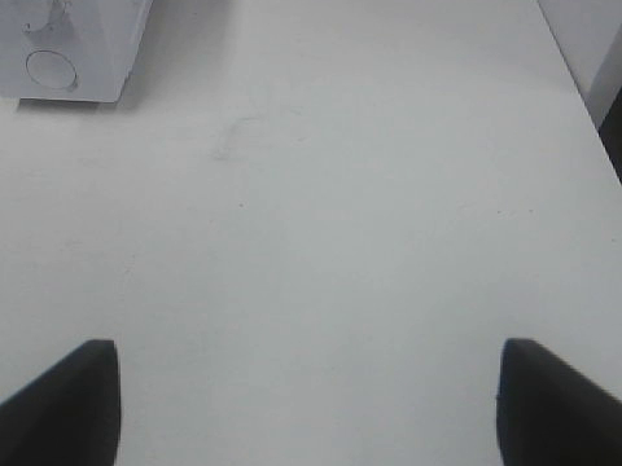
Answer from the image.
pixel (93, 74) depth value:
490mm
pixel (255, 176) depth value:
487mm
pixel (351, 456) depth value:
356mm
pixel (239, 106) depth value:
539mm
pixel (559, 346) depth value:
408mm
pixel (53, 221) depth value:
450mm
